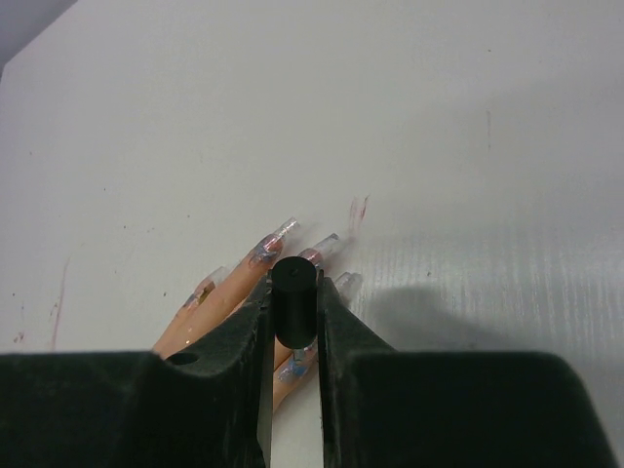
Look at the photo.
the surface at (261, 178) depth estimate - 22.9 cm
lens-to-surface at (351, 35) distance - 21.1 cm
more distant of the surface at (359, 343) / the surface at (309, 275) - the surface at (309, 275)
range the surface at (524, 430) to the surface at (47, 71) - 66.3 cm
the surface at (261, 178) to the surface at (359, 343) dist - 16.1 cm
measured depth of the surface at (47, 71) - 51.6 cm
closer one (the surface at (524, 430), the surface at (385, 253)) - the surface at (524, 430)
